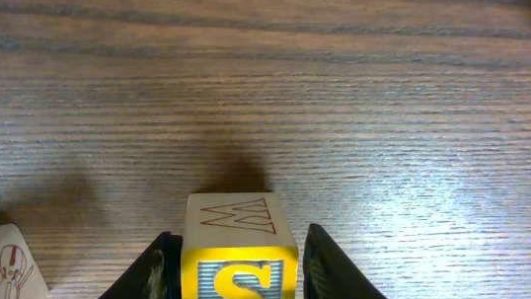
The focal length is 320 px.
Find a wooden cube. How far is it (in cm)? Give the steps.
Location: (239, 249)
Opposite edges: (182, 253), (297, 253)
Size in the image = 297 − 182 = 115 px
True size ≈ 3.0 cm
Distance = focal length × true size ÷ size in the image = 320 × 3.0 ÷ 115 = 8.3 cm
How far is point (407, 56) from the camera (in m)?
0.101
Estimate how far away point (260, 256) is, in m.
0.082
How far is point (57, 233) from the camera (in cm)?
11.1
